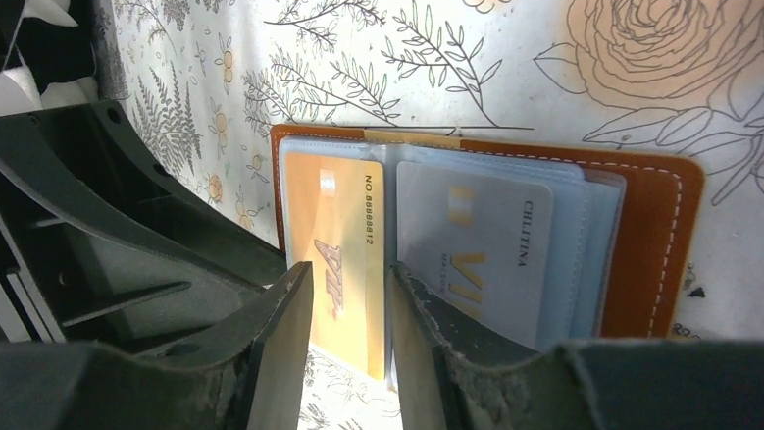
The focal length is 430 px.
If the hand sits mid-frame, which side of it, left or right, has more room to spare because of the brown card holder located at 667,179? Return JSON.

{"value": "left"}

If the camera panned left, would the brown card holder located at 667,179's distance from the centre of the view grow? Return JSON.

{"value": "yes"}

